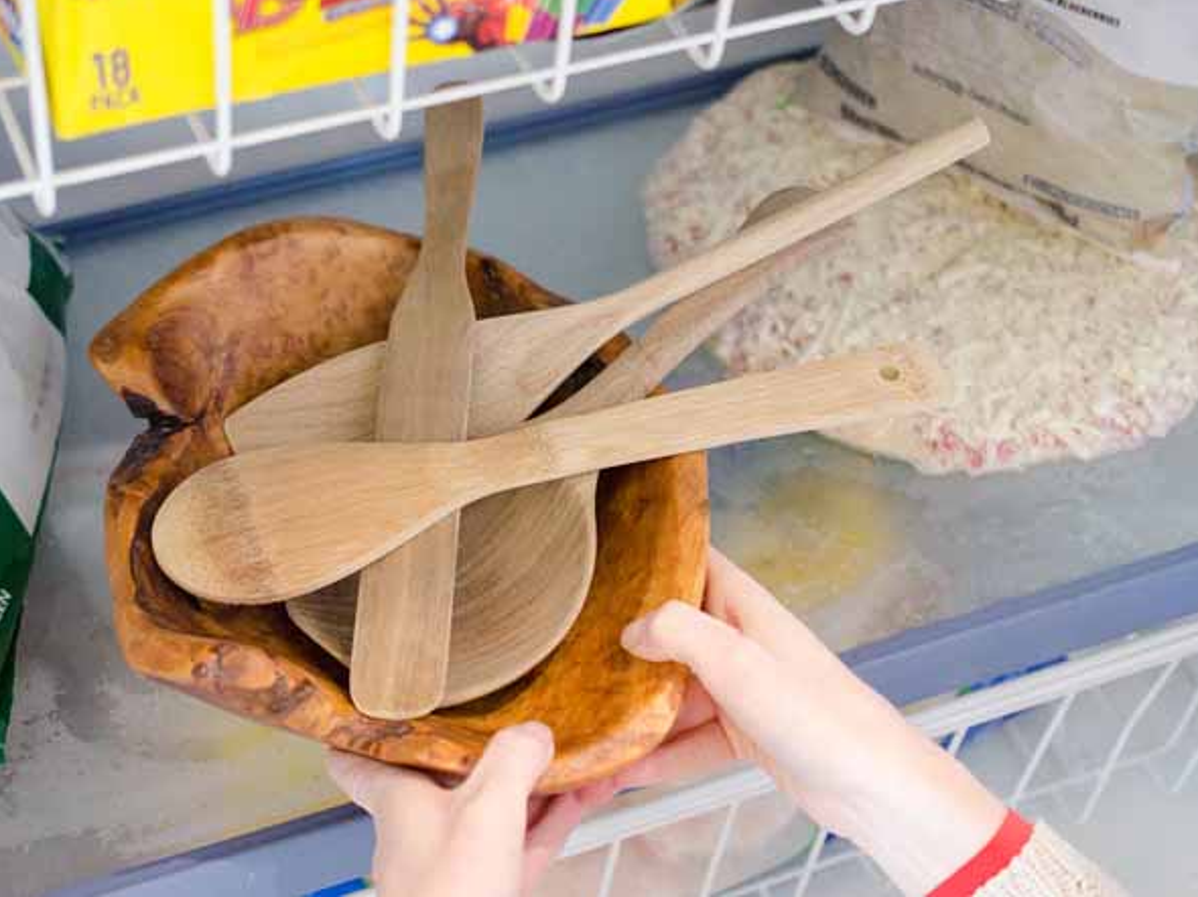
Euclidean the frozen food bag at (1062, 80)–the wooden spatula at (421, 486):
415 millimetres.
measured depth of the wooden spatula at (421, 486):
961 millimetres.
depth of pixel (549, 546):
993 millimetres.
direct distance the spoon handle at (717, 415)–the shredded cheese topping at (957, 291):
280 millimetres.
